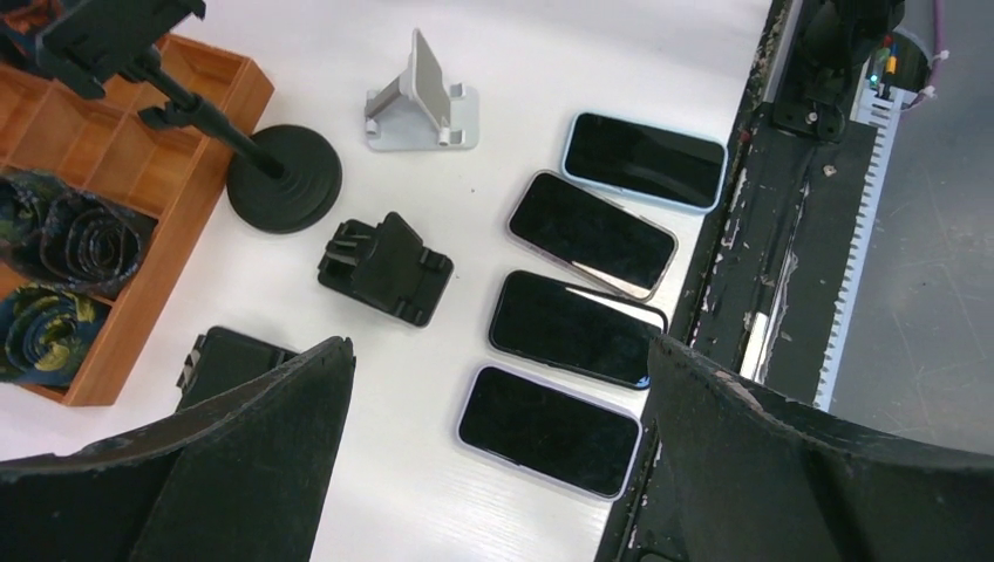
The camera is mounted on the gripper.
Input: In a straight line, how far is the black folding stand at (97,43) from the fingertips? Report lengths in inches.
Output: 9.8 inches
Input: Euclidean distance, fingertips → the phone stand at (381,268)? Report lengths in inches.
Output: 10.4 inches
